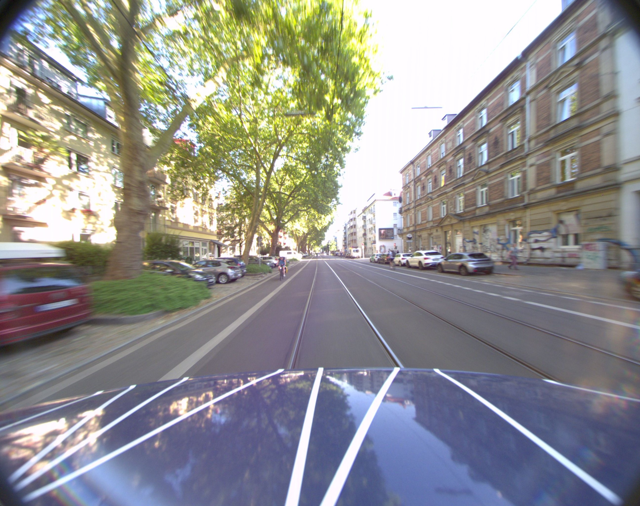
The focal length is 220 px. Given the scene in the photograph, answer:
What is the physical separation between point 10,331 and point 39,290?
4.82ft

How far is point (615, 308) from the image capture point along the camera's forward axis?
244 inches

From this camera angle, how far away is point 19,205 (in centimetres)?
1224

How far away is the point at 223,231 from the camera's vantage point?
4624cm

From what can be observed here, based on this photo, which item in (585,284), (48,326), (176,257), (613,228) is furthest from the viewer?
(176,257)

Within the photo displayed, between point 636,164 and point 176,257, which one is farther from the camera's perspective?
point 176,257

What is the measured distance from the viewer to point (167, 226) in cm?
2535

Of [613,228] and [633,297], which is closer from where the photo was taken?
[633,297]

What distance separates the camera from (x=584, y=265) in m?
12.2

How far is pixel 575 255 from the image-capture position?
517 inches

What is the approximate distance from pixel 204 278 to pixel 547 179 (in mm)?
21337

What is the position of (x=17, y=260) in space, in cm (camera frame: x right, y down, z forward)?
(-572, 9, 423)

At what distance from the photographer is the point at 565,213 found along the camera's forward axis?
1365 centimetres

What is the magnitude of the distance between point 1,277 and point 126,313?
2.40 m

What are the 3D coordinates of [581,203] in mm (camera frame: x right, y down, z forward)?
(14667, -2948, 12689)

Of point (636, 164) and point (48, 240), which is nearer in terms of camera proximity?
point (636, 164)

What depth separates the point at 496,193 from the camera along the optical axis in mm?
18814

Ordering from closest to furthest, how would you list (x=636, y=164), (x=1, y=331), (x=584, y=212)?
(x=1, y=331)
(x=636, y=164)
(x=584, y=212)

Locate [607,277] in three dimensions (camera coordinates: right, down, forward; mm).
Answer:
(12883, 978, 10117)

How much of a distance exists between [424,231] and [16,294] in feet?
112

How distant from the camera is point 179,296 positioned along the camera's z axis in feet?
24.6

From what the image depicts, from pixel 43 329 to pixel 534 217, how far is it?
23062 millimetres

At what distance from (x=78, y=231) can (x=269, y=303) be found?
58.8 feet
